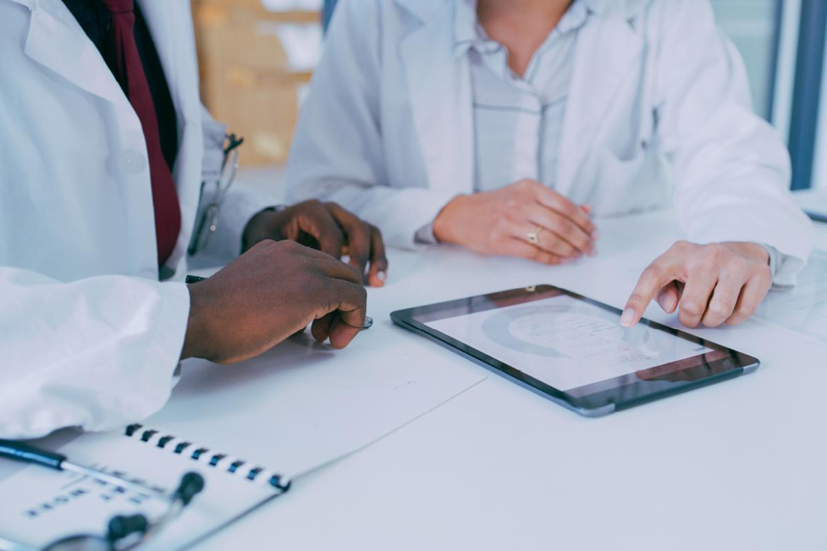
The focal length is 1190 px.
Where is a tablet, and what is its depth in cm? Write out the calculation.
Position in the image: (574, 347)
Edge pixels: (390, 315), (752, 369)
Size in the image = √((752 - 390)² + (369 - 315)²) = 366 px
Actual size ≈ 22.5 cm
Depth = focal length · actual size / size in the image = 1190 · 22.5 / 366 = 73.2 cm
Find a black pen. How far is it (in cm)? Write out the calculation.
Position in the image: (200, 278)
Edge pixels: (185, 278), (372, 324)
Size in the image = √((372 - 185)² + (324 - 278)²) = 193 px
Actual size ≈ 12.4 cm
Depth = focal length · actual size / size in the image = 1190 · 12.4 / 193 = 76.5 cm
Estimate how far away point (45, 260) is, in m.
0.860
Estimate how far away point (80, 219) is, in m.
0.874
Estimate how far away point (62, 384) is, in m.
0.620
